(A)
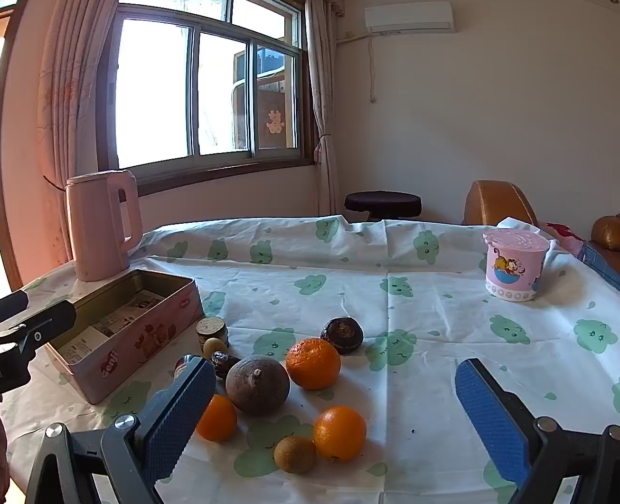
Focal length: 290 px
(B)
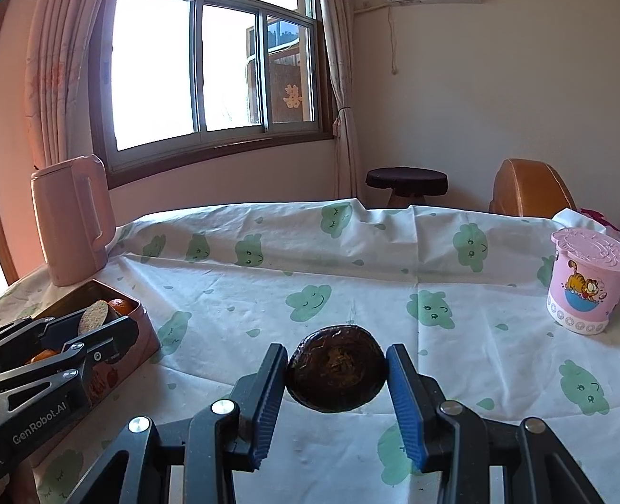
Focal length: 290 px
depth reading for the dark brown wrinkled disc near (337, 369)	10.8 centimetres
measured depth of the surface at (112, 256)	47.7 centimetres
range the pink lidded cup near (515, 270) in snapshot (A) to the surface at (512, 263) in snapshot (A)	1.0 centimetres
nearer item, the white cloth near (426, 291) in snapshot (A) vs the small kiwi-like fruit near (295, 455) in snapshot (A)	The small kiwi-like fruit
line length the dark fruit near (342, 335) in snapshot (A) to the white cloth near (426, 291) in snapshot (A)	17.5 centimetres
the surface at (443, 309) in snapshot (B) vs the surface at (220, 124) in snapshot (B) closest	The surface at (443, 309) in snapshot (B)
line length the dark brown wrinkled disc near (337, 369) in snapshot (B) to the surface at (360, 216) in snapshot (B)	28.8 centimetres
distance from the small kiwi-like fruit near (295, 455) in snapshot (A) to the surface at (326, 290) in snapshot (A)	27.1 centimetres
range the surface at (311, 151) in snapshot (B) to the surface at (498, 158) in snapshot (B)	146.7 centimetres
